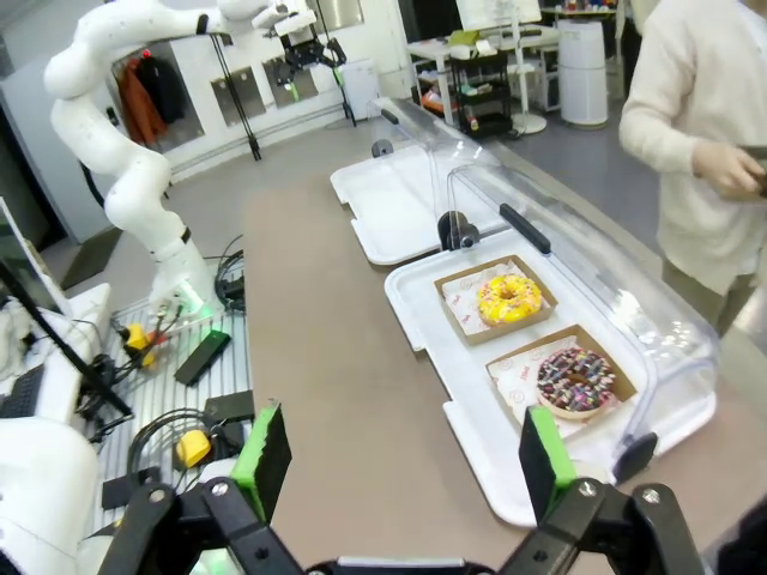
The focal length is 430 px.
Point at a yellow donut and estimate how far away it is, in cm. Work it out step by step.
Position in the image: (509, 298)
Endpoints: (479, 304), (540, 292)
Size in the image = sqrt((540 - 479)**2 + (304 - 292)**2) = 62 px
Real size ~ 9.0 cm
Depth = focal length * real size / size in the image = 430 * 9.0 / 62 = 62.4 cm
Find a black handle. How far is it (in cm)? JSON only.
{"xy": [509, 215], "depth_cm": 45.5}
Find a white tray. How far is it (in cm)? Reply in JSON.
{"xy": [488, 437], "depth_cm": 47.0}
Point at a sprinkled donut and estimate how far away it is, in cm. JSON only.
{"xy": [577, 377], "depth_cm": 46.2}
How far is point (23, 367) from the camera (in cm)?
94.6
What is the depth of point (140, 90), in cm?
314.4
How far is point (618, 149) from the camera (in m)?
2.770
